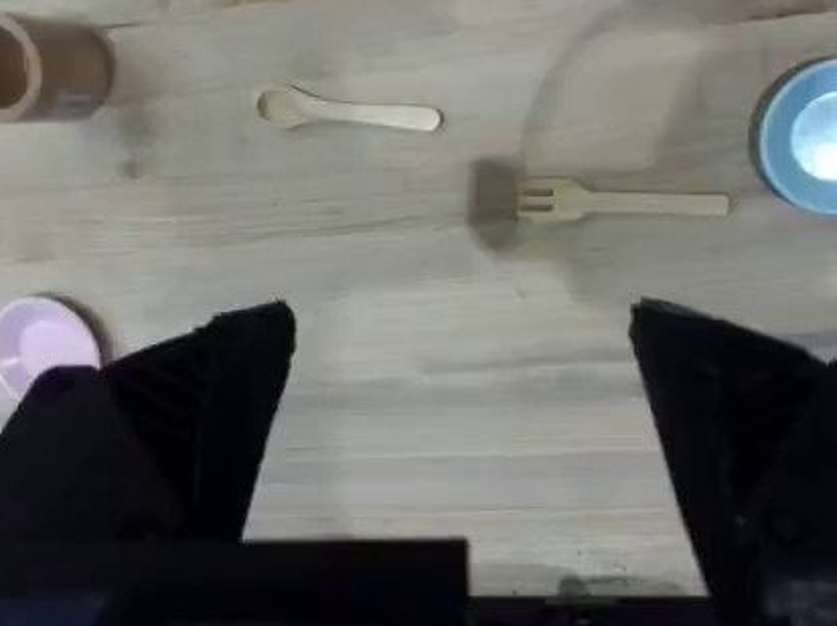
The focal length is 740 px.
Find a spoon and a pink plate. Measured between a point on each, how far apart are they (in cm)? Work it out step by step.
Spoon: at (349, 110), depth ≈ 42.4 cm
Pink plate: at (45, 343), depth ≈ 49.0 cm
Offset in the image plane ≈ 25.3 cm
Depth offset = 49.0 - 42.4 = 6.6 cm
Straight-line distance = √(offset in the image plane² + depth offset²) = √(25.3² + 6.6²) = 26.1 cm
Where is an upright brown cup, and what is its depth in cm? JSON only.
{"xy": [13, 65], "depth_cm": 42.7}
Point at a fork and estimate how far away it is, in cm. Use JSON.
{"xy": [621, 203], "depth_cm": 40.9}
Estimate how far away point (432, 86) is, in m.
0.415
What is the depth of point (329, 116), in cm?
42.8
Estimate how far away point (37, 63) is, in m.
0.391
